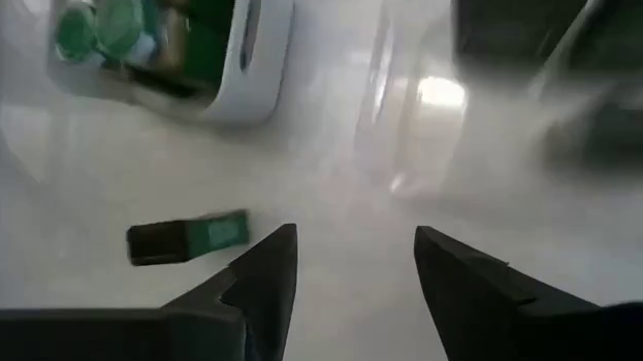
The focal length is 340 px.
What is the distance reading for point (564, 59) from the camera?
0.709 ft

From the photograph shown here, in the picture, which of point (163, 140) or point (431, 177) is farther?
point (163, 140)

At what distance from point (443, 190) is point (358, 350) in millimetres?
149

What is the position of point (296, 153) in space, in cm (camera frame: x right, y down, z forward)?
(-2.2, -2.4, 29.6)

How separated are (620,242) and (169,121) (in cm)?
39.3

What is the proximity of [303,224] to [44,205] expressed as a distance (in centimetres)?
39.1

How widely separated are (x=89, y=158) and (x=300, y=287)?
316mm

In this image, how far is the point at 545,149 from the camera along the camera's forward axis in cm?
22.2

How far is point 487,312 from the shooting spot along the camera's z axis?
0.217 feet

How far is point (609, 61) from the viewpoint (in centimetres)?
19.1

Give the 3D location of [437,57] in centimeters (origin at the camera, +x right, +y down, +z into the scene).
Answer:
(8.6, -9.2, 24.8)

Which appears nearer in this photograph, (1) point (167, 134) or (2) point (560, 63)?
(2) point (560, 63)

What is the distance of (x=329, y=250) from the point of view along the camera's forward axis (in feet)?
0.934

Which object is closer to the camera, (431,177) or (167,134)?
(431,177)

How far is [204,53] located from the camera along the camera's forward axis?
255 mm

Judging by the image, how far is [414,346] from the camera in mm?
258

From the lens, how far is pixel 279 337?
0.271 ft
